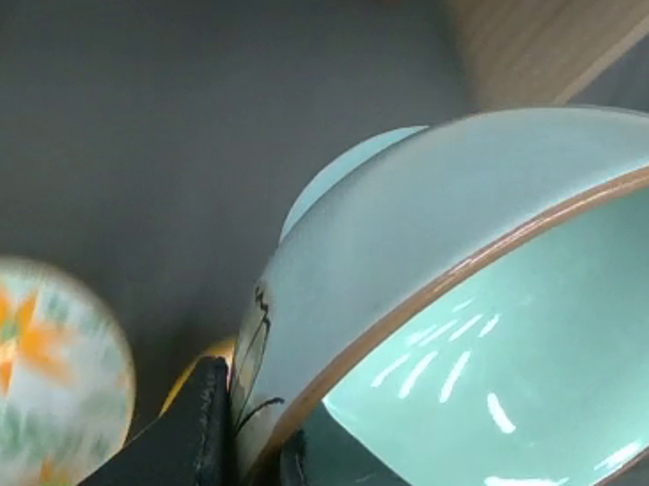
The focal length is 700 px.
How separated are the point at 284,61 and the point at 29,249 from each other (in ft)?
0.712

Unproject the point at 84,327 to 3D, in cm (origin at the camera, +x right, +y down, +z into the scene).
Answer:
(-11.9, 4.2, 33.0)

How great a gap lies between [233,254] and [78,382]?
126mm

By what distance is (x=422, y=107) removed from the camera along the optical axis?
51.0 cm

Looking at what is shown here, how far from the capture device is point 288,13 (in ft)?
1.649

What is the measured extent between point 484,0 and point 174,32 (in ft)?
0.709

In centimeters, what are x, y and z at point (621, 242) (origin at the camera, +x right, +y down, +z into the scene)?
(6.4, 0.0, 15.9)

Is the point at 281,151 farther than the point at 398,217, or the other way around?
the point at 281,151

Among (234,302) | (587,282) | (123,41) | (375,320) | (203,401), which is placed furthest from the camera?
(123,41)

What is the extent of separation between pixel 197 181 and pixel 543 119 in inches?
13.59

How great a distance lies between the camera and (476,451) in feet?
0.567

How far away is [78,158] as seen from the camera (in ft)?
1.363

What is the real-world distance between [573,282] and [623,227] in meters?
0.018

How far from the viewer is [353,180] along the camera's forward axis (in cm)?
11.9

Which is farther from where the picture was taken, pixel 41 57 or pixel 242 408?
pixel 41 57

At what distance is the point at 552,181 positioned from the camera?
9.1cm

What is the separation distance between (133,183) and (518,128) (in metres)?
0.347

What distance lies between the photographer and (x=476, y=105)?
1.721 ft

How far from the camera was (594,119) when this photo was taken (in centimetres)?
10.7

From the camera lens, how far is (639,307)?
0.164m

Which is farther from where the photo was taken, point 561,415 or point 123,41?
point 123,41

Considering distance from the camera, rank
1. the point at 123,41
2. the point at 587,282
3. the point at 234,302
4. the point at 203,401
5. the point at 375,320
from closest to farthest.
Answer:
the point at 375,320
the point at 203,401
the point at 587,282
the point at 234,302
the point at 123,41

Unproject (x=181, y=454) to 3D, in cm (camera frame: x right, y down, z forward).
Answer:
(-1.9, 2.8, 9.0)
